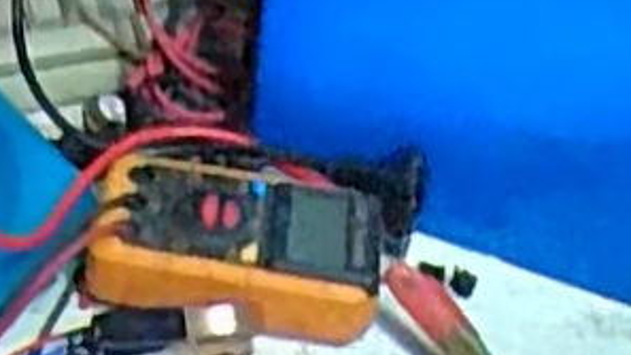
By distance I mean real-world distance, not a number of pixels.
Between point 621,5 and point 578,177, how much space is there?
3.50 inches

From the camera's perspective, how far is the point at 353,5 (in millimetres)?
564

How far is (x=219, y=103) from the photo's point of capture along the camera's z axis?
618 millimetres

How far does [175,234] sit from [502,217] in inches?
6.12

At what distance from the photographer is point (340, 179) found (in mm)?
571

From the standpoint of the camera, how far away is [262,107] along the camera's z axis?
1.947ft

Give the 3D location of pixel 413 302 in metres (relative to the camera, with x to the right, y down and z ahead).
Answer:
(0.037, 0.048, 0.532)

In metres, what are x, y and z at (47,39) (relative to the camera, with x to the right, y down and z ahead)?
(-0.128, -0.066, 0.636)

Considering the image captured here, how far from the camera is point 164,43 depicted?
2.069 feet

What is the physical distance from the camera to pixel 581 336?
1.841ft

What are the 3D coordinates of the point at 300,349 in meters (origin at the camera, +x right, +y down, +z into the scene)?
(-0.006, 0.067, 0.529)

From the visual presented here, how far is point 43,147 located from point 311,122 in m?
0.12

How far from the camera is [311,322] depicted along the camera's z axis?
0.53 meters

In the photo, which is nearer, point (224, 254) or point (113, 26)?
point (224, 254)

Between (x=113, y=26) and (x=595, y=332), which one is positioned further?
(x=113, y=26)

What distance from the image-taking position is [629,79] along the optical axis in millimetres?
542

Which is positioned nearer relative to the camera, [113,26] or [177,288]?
[177,288]

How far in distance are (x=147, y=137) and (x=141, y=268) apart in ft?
0.26

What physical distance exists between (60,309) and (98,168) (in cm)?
6.6

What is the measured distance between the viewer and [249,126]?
603 mm

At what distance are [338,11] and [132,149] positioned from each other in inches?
4.11
